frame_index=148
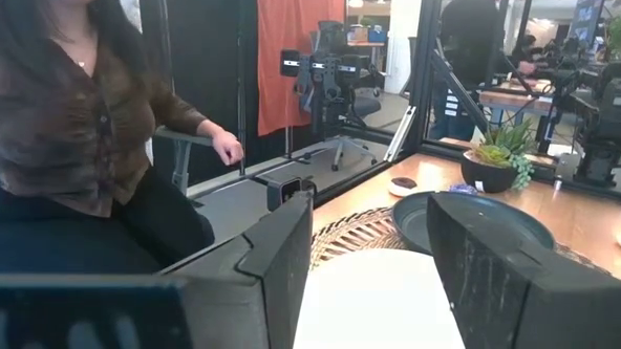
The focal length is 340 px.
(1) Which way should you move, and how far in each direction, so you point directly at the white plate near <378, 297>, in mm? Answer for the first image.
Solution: The move is 33mm to the right and 193mm down.
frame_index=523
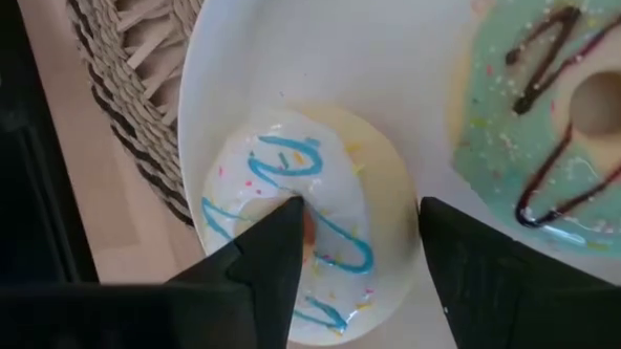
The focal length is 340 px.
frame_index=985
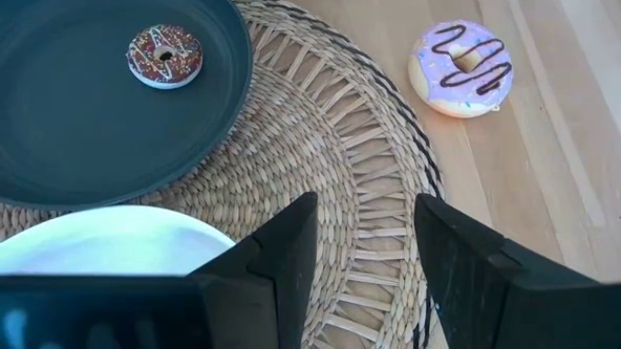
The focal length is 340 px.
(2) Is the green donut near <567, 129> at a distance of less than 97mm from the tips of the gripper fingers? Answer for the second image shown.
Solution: Yes
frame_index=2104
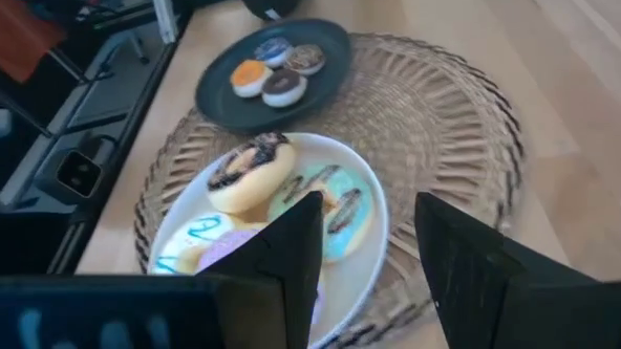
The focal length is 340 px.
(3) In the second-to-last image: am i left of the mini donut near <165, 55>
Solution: No
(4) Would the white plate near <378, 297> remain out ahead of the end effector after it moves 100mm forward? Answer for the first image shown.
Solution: Yes
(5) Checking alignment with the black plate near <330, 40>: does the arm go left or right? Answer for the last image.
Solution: Left, that's it.
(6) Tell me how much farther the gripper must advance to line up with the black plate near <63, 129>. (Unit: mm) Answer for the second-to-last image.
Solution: 120mm from the fingertips.
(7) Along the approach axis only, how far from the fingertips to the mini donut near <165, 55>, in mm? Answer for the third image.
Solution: Close to 150mm.
